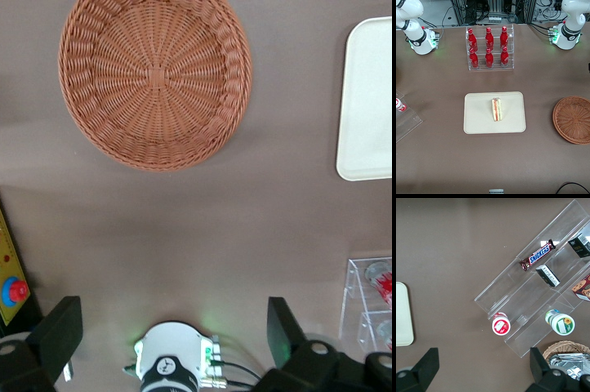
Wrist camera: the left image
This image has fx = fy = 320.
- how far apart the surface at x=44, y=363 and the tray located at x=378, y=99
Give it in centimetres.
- 60 centimetres
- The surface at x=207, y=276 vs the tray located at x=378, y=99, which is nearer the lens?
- the tray located at x=378, y=99
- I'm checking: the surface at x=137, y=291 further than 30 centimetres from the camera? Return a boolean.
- true
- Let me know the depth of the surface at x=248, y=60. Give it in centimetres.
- 47 centimetres
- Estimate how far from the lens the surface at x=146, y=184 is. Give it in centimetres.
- 61 centimetres
